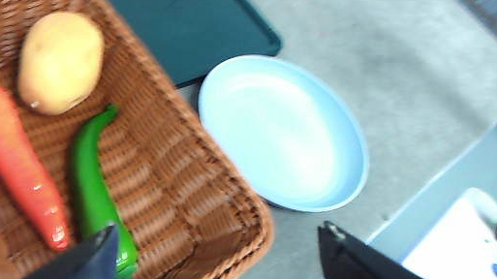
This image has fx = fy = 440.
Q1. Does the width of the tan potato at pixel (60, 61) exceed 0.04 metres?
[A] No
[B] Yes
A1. B

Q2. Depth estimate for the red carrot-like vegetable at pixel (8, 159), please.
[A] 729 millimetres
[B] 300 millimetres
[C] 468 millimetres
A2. B

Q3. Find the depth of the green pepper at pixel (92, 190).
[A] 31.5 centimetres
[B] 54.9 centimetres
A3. A

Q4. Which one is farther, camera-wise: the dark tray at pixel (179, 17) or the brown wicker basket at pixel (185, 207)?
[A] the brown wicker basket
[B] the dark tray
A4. B

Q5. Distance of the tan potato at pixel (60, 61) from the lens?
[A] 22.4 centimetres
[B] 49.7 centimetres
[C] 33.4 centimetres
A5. C

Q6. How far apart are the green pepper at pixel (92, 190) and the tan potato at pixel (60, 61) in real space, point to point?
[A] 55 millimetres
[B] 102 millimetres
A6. B

